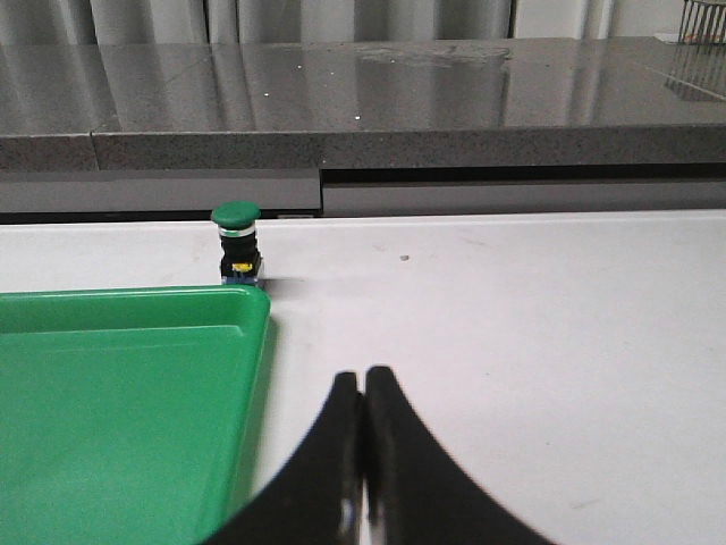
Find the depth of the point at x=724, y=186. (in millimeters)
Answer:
Approximately 601 mm.
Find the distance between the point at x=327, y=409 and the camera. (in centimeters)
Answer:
Approximately 9.5 cm.
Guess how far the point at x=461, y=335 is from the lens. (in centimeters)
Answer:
Approximately 41.8 cm.
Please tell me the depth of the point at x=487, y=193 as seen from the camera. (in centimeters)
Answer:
Approximately 60.1 cm.
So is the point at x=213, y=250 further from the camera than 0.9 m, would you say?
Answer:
No.
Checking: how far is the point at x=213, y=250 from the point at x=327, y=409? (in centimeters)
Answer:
Approximately 46.7 cm.
